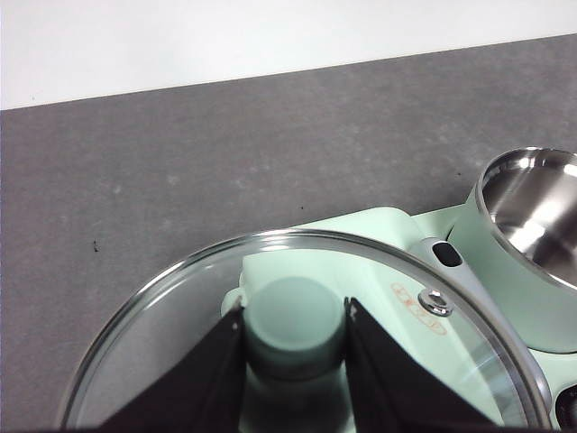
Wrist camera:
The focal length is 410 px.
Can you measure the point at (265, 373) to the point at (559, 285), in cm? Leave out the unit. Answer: 25.7
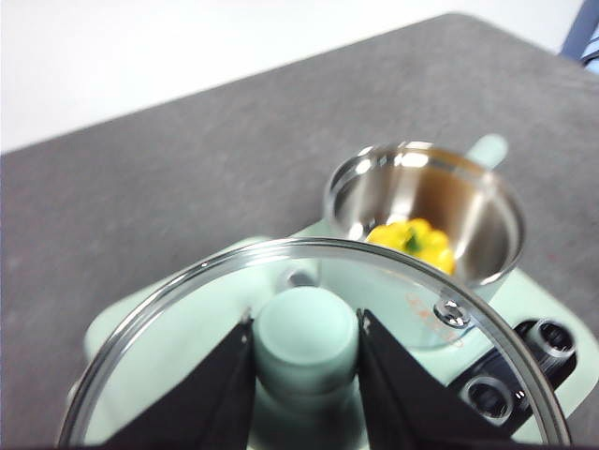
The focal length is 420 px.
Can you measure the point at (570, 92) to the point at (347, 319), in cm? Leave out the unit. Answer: 82.2
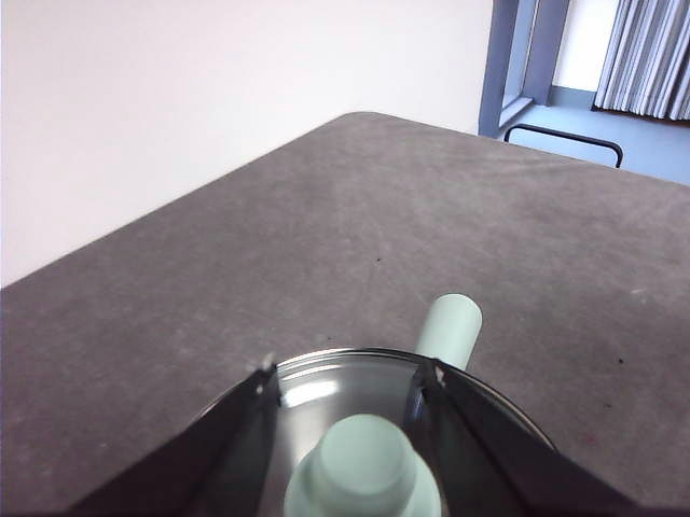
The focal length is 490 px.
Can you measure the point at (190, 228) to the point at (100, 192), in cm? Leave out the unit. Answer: 10.4
